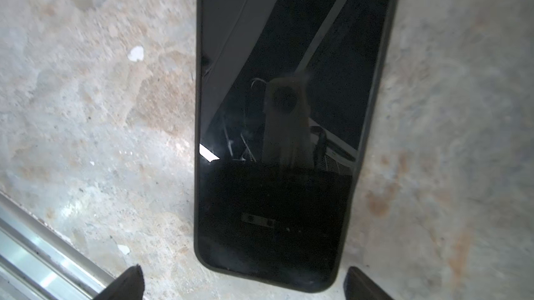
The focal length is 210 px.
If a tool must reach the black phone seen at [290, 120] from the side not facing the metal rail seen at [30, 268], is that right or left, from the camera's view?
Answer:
Right.
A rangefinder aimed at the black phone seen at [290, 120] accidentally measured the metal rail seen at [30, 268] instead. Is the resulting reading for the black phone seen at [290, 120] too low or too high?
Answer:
Too high.
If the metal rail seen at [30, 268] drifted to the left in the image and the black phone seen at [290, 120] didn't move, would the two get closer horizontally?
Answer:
No.
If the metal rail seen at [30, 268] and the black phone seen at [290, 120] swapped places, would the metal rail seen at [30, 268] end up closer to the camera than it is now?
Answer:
Yes.
